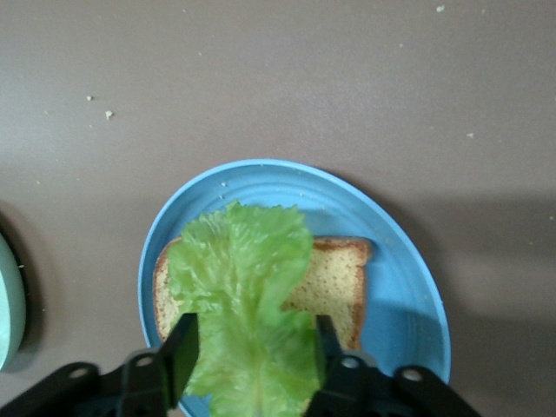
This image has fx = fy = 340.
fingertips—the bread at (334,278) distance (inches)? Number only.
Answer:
1.9
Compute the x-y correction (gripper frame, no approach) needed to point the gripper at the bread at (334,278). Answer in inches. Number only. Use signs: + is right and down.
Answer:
[1.6, -0.8]
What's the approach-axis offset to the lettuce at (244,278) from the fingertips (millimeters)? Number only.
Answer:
23
